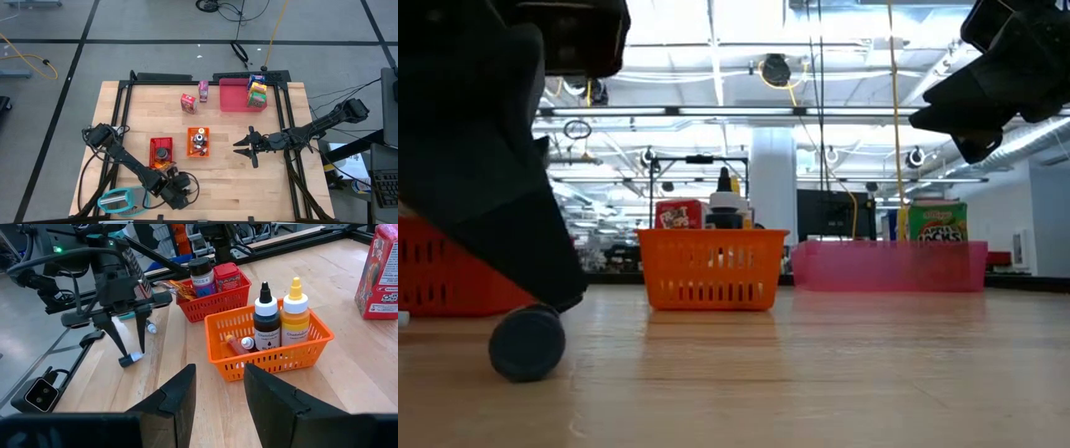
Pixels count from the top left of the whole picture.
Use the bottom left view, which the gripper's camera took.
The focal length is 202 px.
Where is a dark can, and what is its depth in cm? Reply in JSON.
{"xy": [200, 276], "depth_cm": 39.4}
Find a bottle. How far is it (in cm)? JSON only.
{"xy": [128, 357], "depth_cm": 36.6}
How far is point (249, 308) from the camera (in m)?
0.328
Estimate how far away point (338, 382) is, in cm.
25.1
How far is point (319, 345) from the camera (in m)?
0.242
